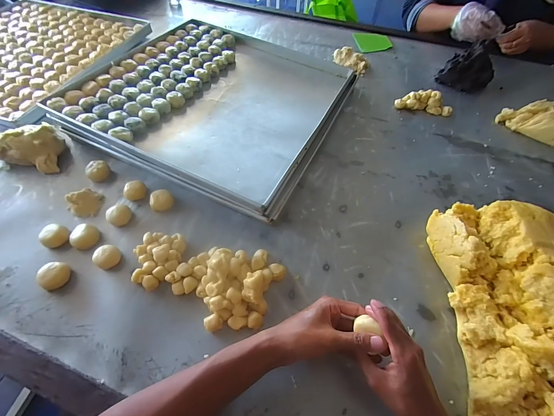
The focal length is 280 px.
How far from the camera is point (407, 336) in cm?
31.1

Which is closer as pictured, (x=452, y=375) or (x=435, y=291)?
(x=452, y=375)

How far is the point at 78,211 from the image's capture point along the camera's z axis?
0.490m

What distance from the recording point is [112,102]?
0.570 meters

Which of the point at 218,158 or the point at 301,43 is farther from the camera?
the point at 301,43

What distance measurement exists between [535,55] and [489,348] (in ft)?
3.623

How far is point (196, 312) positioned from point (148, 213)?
208 mm

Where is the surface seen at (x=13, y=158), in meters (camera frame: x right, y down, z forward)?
(-0.502, -0.093, 0.530)

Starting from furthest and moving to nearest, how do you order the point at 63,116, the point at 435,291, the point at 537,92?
the point at 537,92 > the point at 63,116 > the point at 435,291

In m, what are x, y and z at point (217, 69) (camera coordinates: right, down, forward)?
(-0.149, -0.349, 0.700)

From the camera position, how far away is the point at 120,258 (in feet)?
1.461

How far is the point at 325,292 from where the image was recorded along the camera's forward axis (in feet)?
1.396

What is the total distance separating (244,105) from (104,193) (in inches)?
13.64

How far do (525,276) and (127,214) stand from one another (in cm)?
59.9

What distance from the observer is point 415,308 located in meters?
0.411

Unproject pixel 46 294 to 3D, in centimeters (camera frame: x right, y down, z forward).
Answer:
(-34.2, 12.9, 41.3)

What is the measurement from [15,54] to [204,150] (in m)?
0.659

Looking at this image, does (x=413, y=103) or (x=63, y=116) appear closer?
(x=63, y=116)

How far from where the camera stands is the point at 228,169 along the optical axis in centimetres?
51.8

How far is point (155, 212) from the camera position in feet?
1.652

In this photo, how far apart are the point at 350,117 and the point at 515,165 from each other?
35.5 cm

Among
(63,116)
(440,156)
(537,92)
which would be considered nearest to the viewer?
(63,116)

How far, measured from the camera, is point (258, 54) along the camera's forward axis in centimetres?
78.8
